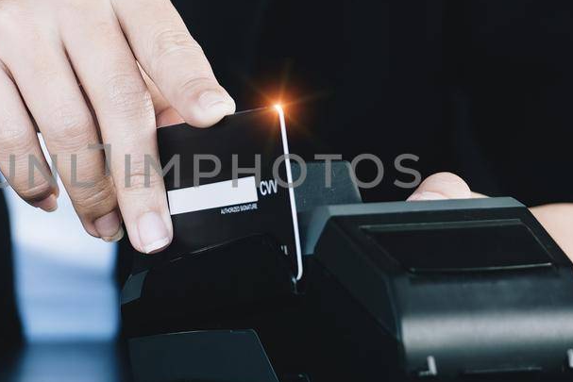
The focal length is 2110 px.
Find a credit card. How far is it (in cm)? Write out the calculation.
Pixel: (229, 184)
Endpoints: (134, 262), (288, 141)
Apparent span = √((288 − 134)² + (262 − 141)²) = 196 px
Actual span ≈ 6.6 cm
Distance = focal length × actual span ÷ apparent span = 2110 × 6.6 ÷ 196 = 71.1 cm
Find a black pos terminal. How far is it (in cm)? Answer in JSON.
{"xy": [366, 324], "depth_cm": 65.4}
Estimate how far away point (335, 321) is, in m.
0.67
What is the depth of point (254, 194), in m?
0.70
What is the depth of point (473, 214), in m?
0.69
